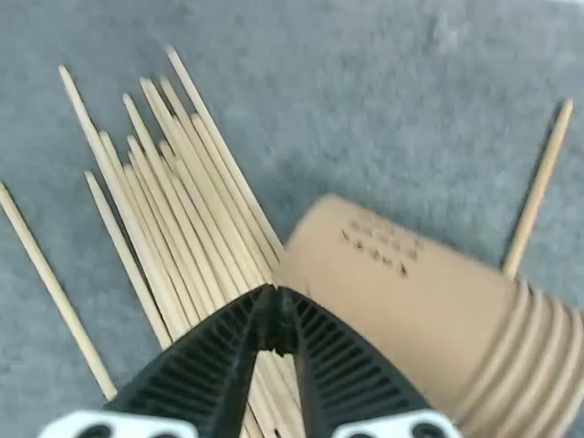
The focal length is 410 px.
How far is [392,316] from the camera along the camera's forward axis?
15.5 cm

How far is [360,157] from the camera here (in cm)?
24.0

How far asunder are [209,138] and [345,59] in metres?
0.096

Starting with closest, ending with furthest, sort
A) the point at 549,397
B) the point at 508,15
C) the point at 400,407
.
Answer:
the point at 400,407, the point at 549,397, the point at 508,15

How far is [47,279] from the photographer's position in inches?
9.04

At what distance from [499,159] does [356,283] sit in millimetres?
128

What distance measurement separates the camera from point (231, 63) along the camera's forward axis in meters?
0.256

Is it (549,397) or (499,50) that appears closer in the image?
(549,397)

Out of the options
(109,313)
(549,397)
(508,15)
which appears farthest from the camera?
(508,15)

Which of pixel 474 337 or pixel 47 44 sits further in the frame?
pixel 47 44

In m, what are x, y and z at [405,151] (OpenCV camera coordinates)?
(0.060, -0.039, 0.239)

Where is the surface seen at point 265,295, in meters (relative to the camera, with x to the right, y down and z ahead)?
(-0.011, 0.022, 0.118)

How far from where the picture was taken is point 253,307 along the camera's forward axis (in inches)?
4.41

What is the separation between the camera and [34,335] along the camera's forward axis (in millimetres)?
226

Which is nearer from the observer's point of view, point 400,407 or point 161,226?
point 400,407

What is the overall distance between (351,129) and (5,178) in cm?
20.9

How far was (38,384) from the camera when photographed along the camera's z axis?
0.723ft

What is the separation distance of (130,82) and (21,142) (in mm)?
75

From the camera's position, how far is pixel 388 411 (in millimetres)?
77

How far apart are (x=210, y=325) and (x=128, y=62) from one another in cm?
21.9

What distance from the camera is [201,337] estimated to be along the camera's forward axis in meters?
0.095

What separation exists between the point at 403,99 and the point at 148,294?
0.603 feet

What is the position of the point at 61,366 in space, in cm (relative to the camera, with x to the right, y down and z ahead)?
(-13.0, 7.9, 22.2)
